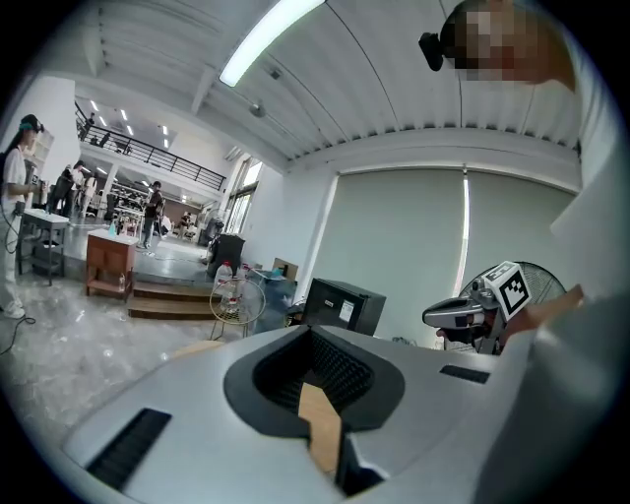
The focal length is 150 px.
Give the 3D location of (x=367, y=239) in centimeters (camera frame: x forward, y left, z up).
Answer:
(175.9, -67.8, 14.0)

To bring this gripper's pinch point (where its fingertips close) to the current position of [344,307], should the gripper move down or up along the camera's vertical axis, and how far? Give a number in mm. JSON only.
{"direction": "down", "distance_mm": 257}

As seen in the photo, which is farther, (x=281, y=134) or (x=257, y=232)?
(x=257, y=232)

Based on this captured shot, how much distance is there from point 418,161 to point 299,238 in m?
1.900

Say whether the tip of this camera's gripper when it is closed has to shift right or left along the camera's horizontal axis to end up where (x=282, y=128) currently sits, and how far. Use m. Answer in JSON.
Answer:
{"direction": "left", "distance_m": 0.465}

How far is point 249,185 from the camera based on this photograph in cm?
469.3

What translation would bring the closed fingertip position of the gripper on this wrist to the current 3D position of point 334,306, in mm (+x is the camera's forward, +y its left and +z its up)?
(713, -118, -267)

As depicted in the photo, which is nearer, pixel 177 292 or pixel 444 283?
pixel 444 283

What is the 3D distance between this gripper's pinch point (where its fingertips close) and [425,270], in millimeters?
1647

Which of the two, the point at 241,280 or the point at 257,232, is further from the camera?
the point at 257,232

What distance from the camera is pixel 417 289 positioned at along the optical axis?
4.283 ft

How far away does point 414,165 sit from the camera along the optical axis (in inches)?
57.43

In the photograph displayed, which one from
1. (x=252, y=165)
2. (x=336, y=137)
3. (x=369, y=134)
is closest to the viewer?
(x=369, y=134)

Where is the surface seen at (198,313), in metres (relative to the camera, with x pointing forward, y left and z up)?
(1.548, 1.453, -0.799)

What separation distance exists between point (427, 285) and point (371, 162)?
1.664m

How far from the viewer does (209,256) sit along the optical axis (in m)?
2.663

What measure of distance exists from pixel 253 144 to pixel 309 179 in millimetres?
1189

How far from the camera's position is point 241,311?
1.921 metres

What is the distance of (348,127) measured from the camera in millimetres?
1588

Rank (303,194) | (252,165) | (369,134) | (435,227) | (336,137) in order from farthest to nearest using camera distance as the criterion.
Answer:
1. (252,165)
2. (303,194)
3. (336,137)
4. (369,134)
5. (435,227)

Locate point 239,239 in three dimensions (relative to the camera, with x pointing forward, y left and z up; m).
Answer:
(2.790, 1.443, 0.227)

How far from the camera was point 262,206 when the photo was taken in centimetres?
323.8

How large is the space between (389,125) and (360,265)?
1762 millimetres

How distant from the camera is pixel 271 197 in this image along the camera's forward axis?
3072 millimetres

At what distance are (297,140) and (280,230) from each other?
61.70 inches

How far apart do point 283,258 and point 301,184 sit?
1.323 meters

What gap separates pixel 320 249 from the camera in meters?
2.177
